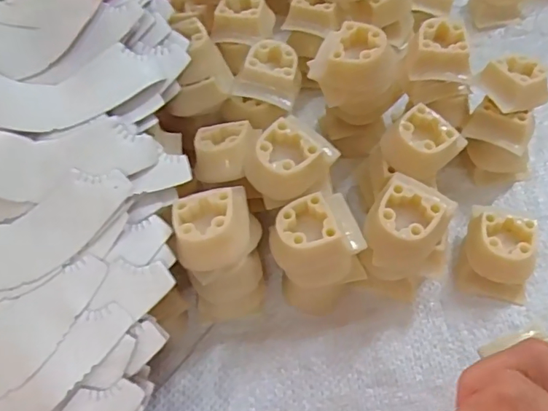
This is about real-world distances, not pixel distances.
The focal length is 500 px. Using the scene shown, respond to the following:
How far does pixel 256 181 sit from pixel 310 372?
10.9 centimetres

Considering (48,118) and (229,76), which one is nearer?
(48,118)

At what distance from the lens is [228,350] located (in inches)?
11.31

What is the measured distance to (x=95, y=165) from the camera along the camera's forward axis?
249mm

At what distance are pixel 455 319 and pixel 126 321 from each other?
178mm

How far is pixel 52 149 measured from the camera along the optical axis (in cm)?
25.1

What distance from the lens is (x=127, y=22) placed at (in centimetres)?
27.6

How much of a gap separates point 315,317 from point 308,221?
0.202 ft

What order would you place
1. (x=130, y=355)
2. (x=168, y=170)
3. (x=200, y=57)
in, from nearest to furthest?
(x=130, y=355)
(x=168, y=170)
(x=200, y=57)

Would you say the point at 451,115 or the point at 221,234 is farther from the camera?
the point at 451,115

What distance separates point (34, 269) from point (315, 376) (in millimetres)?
152

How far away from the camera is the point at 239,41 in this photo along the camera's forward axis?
334 millimetres

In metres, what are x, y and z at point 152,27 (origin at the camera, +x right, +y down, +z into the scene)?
(-0.068, -0.100, 0.286)

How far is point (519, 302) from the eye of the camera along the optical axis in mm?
279

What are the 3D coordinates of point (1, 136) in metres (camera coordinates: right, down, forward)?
(-0.132, -0.033, 0.252)

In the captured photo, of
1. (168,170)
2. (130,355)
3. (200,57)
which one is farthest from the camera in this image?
(200,57)

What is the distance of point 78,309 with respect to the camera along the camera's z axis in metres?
0.240

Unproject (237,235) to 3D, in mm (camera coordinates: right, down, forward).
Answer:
(-18, 15, 249)

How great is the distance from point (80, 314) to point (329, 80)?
0.179 metres

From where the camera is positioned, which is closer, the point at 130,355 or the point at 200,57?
the point at 130,355

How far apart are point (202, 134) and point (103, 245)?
0.086 m

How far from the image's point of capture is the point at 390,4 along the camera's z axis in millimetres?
349

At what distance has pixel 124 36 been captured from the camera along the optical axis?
0.276 m
